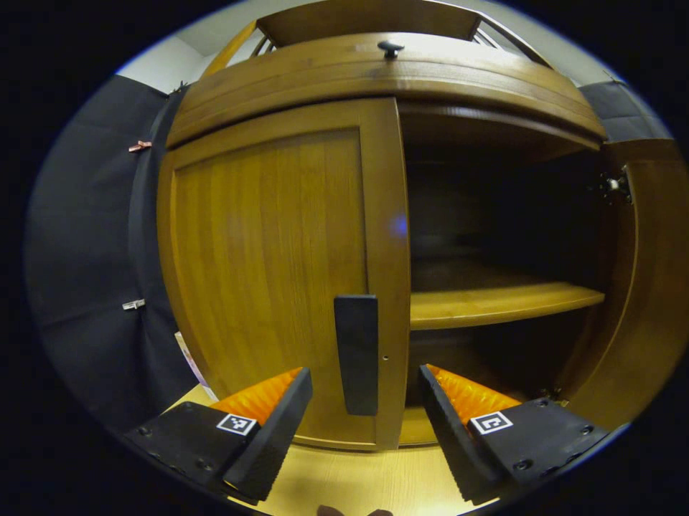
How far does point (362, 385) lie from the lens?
179 mm

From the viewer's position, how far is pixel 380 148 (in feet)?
0.529

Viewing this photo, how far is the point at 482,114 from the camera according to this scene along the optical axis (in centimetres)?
15.0

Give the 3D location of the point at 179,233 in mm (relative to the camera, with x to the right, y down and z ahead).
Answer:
(-181, -32, 203)

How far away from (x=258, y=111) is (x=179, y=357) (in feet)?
2.988

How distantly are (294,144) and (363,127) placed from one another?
2.35 inches

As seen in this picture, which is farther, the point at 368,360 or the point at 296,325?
the point at 296,325

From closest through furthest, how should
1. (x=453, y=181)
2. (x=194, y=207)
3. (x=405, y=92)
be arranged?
(x=405, y=92) → (x=194, y=207) → (x=453, y=181)

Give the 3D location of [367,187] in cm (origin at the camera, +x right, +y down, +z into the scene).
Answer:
(1.7, -6.2, 16.8)

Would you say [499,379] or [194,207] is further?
[499,379]

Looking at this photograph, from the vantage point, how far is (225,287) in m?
0.207

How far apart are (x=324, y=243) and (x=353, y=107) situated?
0.137 metres

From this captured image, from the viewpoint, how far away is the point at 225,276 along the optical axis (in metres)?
0.204

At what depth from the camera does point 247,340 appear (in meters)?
0.216

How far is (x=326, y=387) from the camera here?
214 mm

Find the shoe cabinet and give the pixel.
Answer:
(379, 72)

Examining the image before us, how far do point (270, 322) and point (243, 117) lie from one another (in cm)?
23.6

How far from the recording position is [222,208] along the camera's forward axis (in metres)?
0.191
